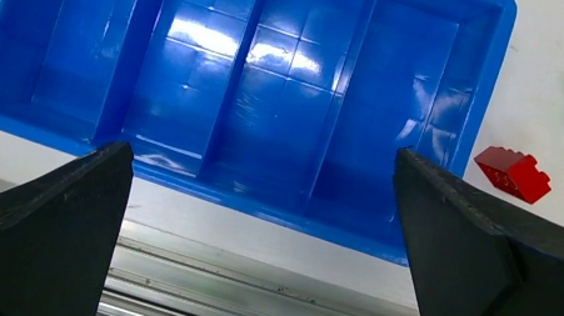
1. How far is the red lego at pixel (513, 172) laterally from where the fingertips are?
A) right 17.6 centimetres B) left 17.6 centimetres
A
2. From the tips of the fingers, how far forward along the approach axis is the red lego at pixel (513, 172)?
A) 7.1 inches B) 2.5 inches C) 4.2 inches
C
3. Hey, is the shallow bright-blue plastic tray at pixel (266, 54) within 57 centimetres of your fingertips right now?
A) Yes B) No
A
